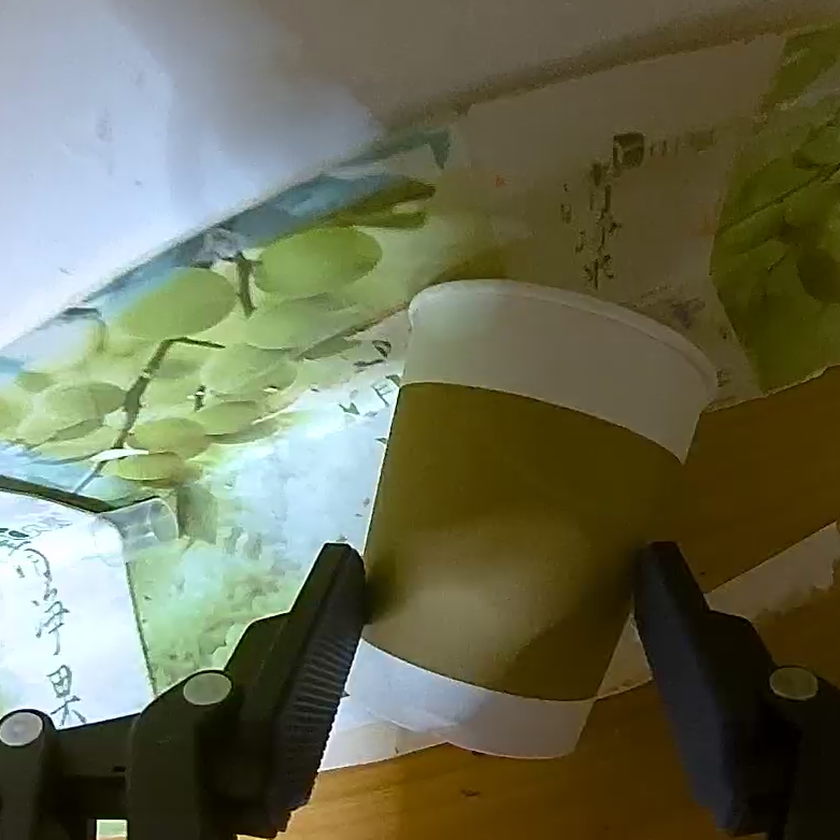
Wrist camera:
Would the brown-sleeved white paper cup at (543, 425) make it through a 2 cm-wide passage? (yes/no) no
Guess how far the brown-sleeved white paper cup at (543, 425) is from the lens. In centimetres, please. Answer in a sentence. The brown-sleeved white paper cup at (543, 425) has a depth from the camera of 11.3 cm.
